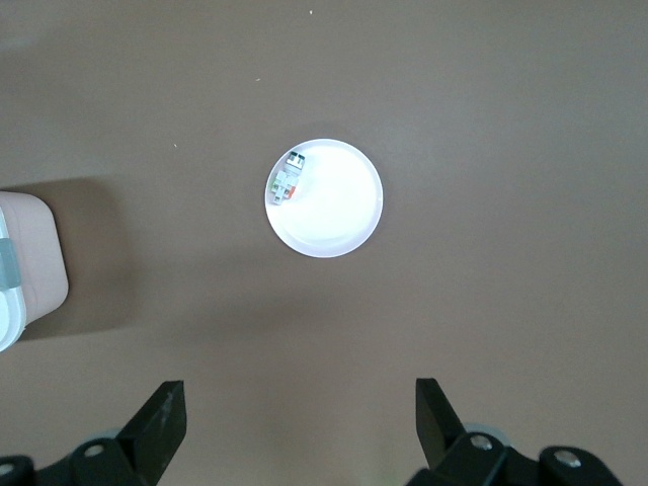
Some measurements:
point [520, 73] z distance from camera (centimeters): 60
point [506, 369] z distance from camera (centimeters): 66
point [62, 368] depth value (centimeters): 68
camera range to point [552, 272] (centimeters): 64
point [330, 384] depth (centimeters): 67
